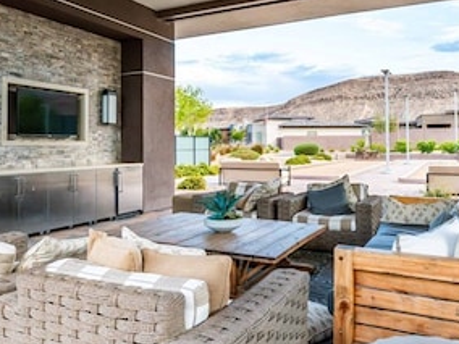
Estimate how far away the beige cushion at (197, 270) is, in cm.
176.7
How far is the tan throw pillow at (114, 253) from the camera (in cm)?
188.3
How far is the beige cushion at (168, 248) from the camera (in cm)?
201.0
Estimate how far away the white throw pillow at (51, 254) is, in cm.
218.0
